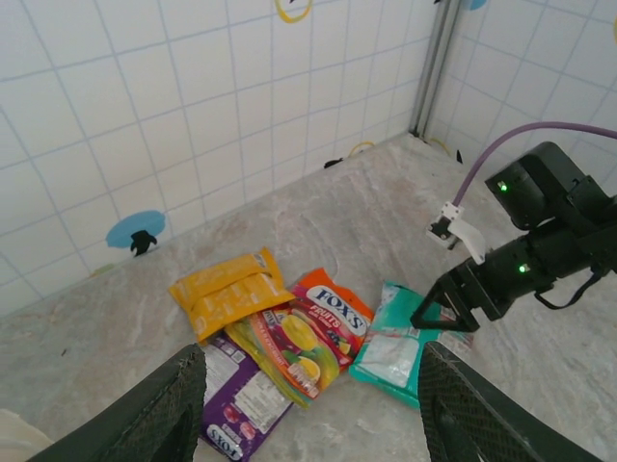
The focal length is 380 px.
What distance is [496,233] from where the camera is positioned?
624 mm

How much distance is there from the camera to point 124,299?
1.696 feet

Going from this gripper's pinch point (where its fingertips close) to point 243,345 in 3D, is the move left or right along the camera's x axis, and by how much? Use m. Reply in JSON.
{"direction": "left", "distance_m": 0.075}

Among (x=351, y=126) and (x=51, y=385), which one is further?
(x=351, y=126)

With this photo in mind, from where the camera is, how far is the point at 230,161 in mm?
605

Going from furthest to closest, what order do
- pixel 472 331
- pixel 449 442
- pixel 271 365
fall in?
pixel 271 365
pixel 472 331
pixel 449 442

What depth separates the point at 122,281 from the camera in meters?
0.54

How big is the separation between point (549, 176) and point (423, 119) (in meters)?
0.54

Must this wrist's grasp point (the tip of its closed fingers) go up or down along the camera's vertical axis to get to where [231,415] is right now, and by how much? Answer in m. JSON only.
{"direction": "down", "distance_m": 0.157}

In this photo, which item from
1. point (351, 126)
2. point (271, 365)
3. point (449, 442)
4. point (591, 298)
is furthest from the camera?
point (351, 126)

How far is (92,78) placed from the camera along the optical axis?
0.41 metres

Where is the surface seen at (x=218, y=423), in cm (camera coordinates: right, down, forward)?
(-9.2, 19.6, 38.6)

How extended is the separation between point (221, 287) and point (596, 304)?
525mm

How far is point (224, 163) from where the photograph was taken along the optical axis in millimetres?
600

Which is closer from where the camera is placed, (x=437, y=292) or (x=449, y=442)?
(x=449, y=442)

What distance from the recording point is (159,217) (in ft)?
1.91

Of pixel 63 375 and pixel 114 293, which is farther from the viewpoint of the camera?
pixel 114 293

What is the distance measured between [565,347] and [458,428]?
0.52 meters

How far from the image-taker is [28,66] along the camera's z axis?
1.224 feet

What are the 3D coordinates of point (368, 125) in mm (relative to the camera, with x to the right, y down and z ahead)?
(125, -219, 772)

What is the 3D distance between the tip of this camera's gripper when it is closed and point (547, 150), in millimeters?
349

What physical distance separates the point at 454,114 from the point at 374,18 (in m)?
0.29

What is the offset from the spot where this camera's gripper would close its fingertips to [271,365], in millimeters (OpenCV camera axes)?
(-41, 115, 325)

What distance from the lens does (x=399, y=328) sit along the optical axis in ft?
1.52

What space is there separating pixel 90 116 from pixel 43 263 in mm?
217

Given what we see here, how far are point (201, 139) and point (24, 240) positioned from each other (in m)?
0.26

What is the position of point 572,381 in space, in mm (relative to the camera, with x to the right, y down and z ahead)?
(322, 181, 454)
